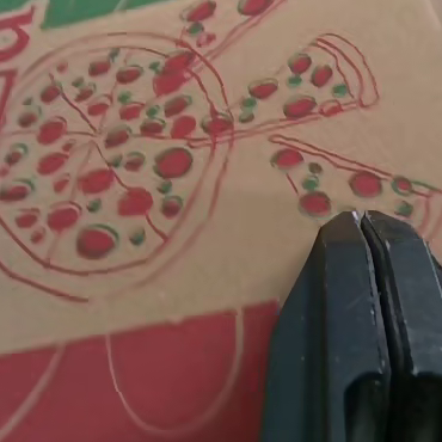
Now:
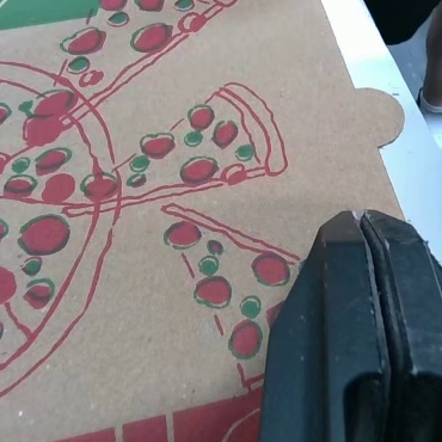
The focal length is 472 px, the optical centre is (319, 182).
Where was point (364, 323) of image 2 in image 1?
on the gripper
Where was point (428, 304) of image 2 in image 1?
on the gripper
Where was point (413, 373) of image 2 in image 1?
on the gripper
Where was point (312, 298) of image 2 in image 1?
on the gripper
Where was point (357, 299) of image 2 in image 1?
on the gripper
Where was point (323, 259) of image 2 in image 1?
on the gripper
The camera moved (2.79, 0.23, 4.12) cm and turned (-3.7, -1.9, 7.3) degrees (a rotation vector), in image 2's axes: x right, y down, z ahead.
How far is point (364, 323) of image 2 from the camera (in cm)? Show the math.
Same point in image 1: it moves with the camera, so can't triangulate
Depth ≈ 6.2 cm
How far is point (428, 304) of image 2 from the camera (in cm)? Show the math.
Same point in image 1: it moves with the camera, so can't triangulate
Depth ≈ 6.5 cm
